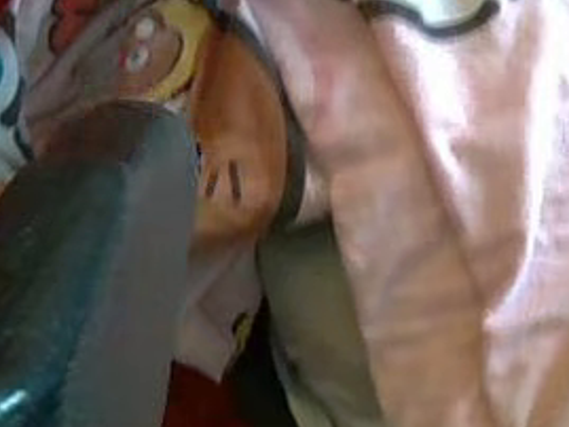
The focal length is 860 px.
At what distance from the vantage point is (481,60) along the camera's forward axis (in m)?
0.364

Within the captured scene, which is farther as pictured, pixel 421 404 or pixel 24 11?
pixel 24 11

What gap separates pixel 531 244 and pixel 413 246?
0.161ft

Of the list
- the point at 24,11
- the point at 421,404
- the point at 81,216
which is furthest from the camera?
the point at 24,11

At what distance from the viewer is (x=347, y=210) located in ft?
1.180

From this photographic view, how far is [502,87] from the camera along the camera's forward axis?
358mm

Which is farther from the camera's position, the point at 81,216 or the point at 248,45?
the point at 248,45

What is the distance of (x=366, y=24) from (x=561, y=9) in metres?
0.091

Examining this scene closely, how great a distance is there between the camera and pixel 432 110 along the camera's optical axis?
0.353 m

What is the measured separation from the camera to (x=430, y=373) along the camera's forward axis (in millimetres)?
347

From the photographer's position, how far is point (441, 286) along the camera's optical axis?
1.138 ft

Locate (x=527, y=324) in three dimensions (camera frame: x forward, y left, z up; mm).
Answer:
(329, -98, -44)

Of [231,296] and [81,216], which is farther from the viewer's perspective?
[231,296]

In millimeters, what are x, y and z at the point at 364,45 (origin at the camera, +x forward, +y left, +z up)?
(372, -36, 74)

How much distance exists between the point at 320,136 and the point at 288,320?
0.350ft

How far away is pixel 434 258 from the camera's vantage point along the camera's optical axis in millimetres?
348

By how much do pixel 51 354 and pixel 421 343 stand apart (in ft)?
0.991

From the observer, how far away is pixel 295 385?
19.77 inches

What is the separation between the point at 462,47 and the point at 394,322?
0.124m

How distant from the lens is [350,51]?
0.372 meters

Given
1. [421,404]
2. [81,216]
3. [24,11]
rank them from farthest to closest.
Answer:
[24,11] > [421,404] > [81,216]

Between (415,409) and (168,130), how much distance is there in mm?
285

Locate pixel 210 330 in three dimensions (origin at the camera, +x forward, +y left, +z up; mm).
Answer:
(453, 38, -62)
